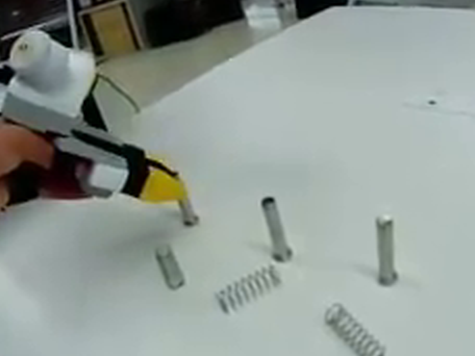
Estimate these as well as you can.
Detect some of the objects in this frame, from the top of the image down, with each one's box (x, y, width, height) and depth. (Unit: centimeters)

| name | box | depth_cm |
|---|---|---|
| metal cylindrical pin | [156, 246, 29, 43] | 38.0 |
| metal spring | [215, 264, 66, 50] | 34.6 |

